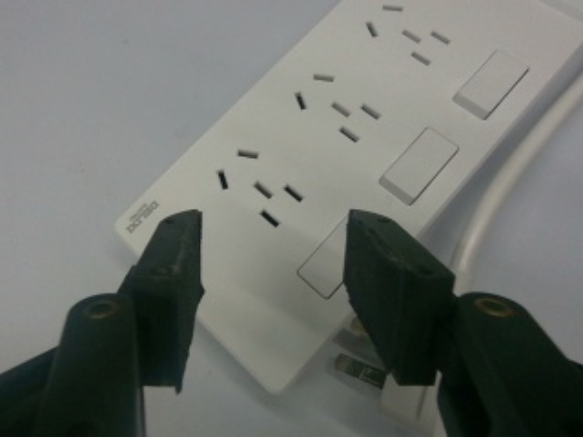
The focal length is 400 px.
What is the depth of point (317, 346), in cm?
12.7
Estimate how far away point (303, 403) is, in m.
0.145
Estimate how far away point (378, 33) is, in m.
0.157
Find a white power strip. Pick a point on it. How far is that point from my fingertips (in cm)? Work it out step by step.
Where the fingertips would meet: at (271, 241), depth: about 11.2 cm
White power strip: at (363, 137), depth: about 14.5 cm
Forward = object depth - fingertip depth = 14.5 - 11.2 = 3.3 cm
Right of the fingertips: about 3.7 cm
Down from the fingertips: about -3.6 cm
Straight-line distance = sqrt(forward^2 + right^2 + down^2) = sqrt(3.3^2 + 3.7^2 + (-3.6)^2) = 6.1 cm
